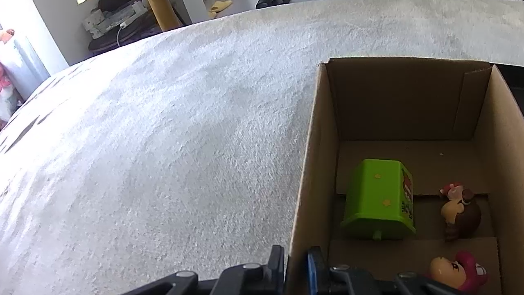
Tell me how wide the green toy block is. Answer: Roughly 46 mm.
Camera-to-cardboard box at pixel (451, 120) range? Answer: 237 mm.
